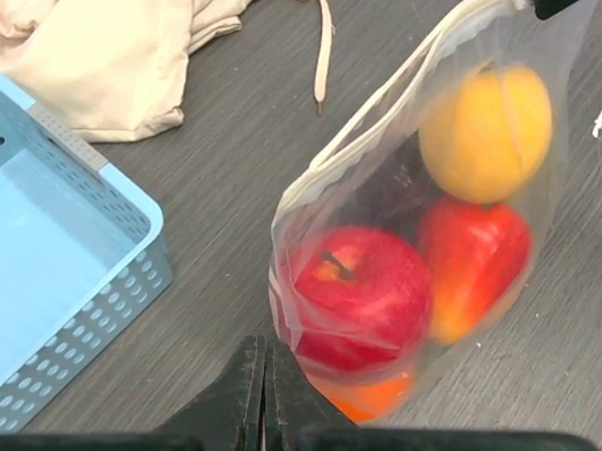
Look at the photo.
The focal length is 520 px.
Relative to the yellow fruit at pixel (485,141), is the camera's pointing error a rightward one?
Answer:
No
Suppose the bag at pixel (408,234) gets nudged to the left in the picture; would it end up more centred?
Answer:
Yes
